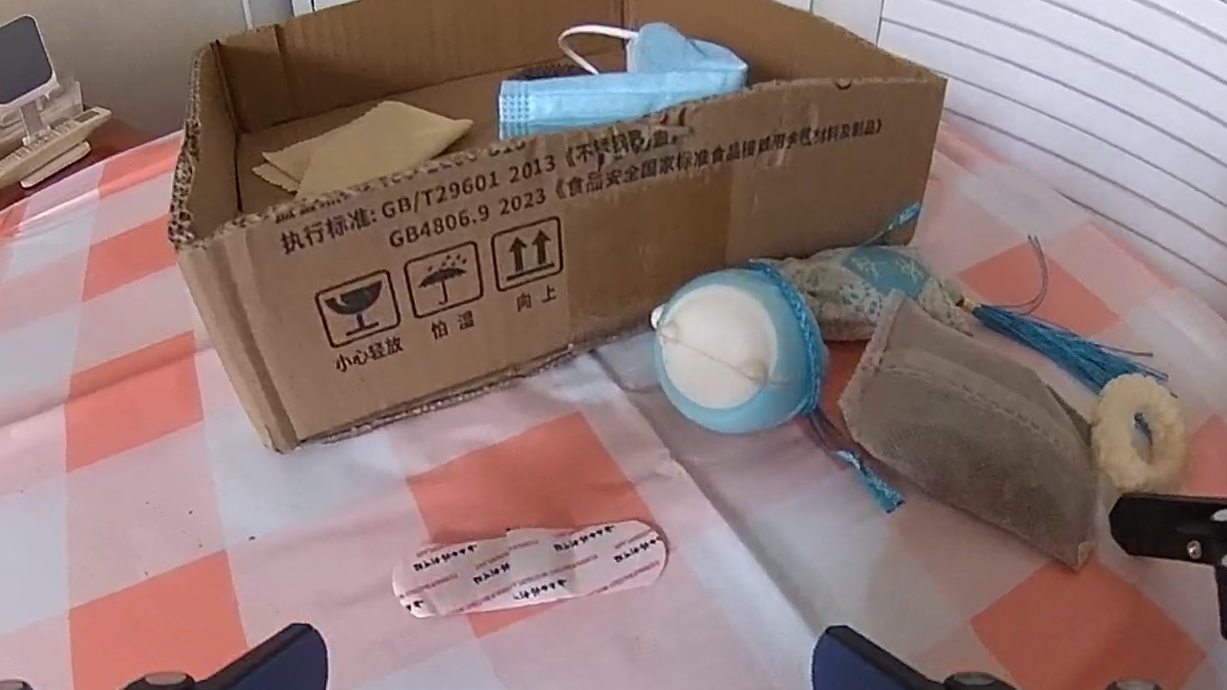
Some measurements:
Which side should I shove the grey pouch seen at (x=972, y=434) from, right or left, so it slides out of the frame across the closer side edge? -> left
If a flashlight at the blue face mask seen at (x=630, y=87) were aimed straight at the grey pouch seen at (x=972, y=434), which way across the photo would its beam point, right or left? -> right
Would a line sliding down from the top of the photo reach the flat plaster packet seen at (x=534, y=569) before the grey pouch seen at (x=972, y=434)? -> no
